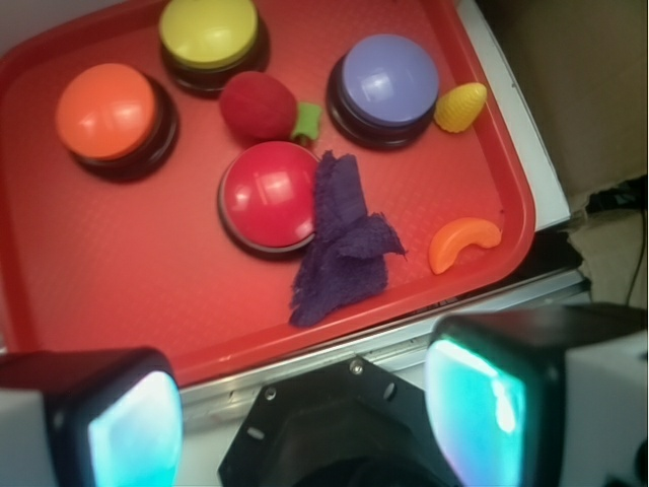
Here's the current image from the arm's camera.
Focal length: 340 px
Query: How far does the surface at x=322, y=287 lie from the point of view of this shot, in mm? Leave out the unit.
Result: 229
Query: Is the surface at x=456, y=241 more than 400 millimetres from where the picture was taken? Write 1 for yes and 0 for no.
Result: 0
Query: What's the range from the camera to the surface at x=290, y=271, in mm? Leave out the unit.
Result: 249
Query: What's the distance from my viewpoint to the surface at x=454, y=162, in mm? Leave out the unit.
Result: 266
